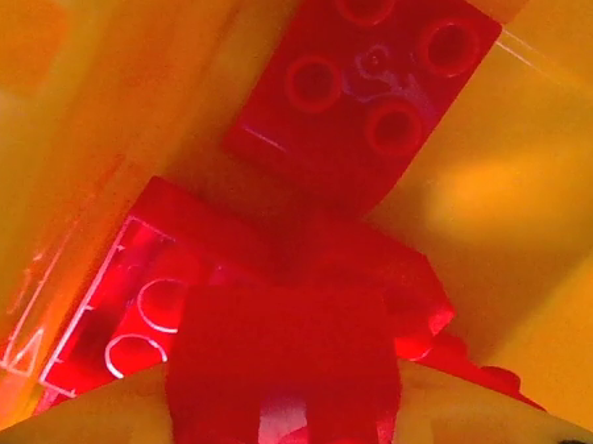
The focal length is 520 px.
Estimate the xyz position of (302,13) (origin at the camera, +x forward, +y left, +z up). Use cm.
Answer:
(8.7, -0.1, 3.6)

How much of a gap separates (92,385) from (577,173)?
11.3cm

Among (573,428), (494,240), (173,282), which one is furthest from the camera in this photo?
(494,240)

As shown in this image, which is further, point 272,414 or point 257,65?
point 257,65

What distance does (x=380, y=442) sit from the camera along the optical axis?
0.074 meters

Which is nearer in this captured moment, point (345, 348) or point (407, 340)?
point (345, 348)

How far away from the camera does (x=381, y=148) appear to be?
95 mm

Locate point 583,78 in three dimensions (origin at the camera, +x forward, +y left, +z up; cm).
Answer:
(10.6, -5.9, 3.0)

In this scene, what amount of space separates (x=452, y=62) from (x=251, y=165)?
0.043 meters

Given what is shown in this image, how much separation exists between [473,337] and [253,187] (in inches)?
2.70

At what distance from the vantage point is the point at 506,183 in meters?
0.116

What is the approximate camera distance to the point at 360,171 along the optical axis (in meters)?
0.098

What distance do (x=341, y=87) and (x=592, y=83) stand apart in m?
0.055

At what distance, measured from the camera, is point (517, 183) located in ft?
0.381

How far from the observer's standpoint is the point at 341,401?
2.84 inches

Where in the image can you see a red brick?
[283,394]

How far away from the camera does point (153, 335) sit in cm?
10.0

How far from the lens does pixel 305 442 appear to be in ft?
0.245
